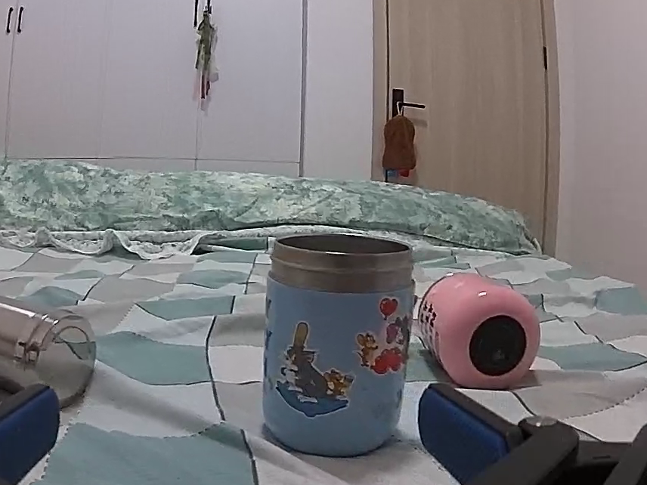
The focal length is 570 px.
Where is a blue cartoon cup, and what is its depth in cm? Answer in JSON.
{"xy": [338, 343], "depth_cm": 28.4}
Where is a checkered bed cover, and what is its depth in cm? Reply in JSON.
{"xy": [168, 449], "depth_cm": 28.7}
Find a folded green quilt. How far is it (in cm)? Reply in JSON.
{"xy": [168, 203], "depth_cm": 124.9}
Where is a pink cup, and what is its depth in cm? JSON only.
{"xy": [482, 341], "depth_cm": 38.9}
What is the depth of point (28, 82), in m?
2.36
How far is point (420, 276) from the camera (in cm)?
93.9
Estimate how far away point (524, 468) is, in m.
0.08
